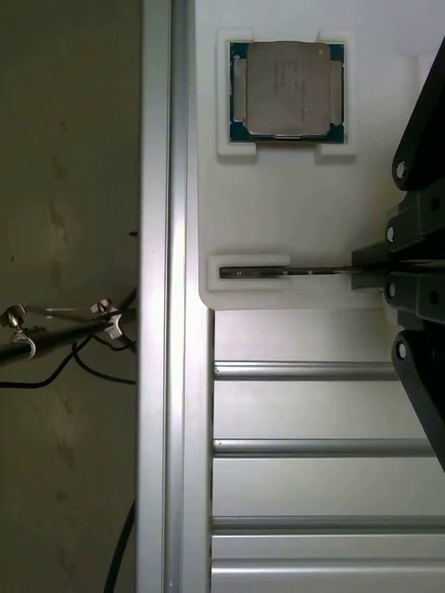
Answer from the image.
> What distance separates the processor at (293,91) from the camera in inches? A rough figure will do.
6 in
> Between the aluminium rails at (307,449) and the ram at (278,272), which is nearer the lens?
The ram
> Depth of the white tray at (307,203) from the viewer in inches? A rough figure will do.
7 in
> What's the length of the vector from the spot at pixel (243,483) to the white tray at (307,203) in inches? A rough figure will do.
6 in
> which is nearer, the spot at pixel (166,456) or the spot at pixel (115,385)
The spot at pixel (166,456)
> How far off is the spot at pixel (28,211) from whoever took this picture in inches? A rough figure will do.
41 in
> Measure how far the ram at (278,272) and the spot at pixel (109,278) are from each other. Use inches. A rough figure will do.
37 in
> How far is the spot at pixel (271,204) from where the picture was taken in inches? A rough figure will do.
7 in
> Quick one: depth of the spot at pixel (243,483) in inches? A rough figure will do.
7 in
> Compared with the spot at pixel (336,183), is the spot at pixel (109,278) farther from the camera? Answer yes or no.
Yes
